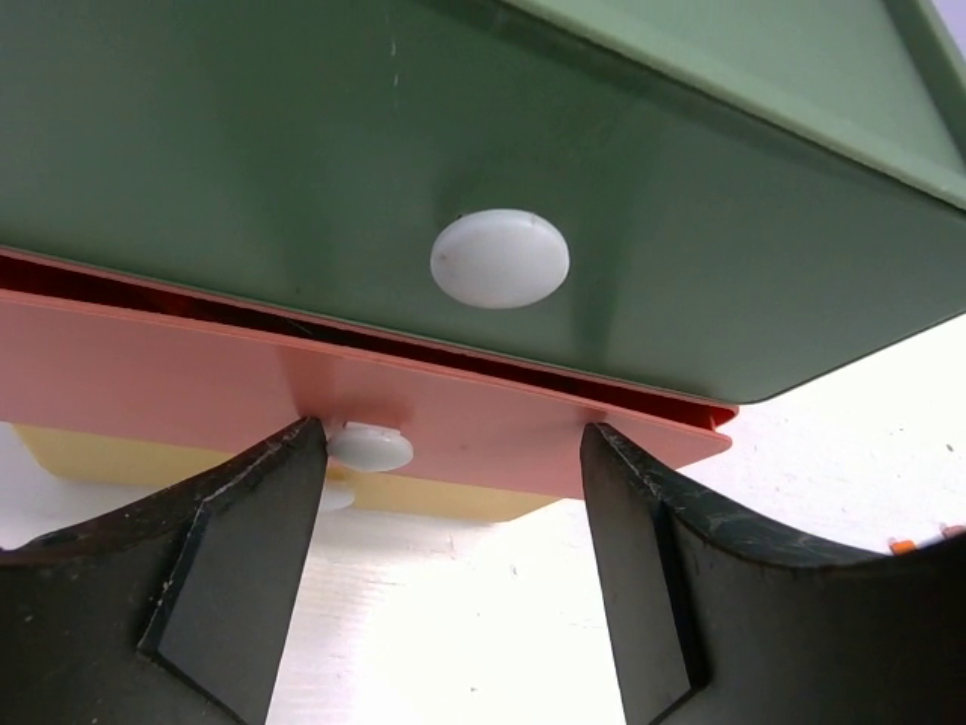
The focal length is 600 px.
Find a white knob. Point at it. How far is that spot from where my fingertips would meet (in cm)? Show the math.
Where the fingertips would meet: pixel (450, 435), depth ≈ 14.9 cm
White knob: pixel (498, 257), depth ≈ 8.8 cm
Ahead = object depth − fingertip depth = 8.8 − 14.9 = -6.1 cm
Right of the fingertips ≈ 0.9 cm
Down from the fingertips ≈ -3.3 cm
Distance = √(ahead² + right² + down²) = √((-6.1)² + 0.9² + (-3.3)²) = 7.0 cm
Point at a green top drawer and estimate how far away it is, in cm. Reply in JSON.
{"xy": [756, 212], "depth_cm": 8.7}
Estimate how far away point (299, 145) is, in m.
0.077
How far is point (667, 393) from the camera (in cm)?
14.3
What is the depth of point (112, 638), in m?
0.064
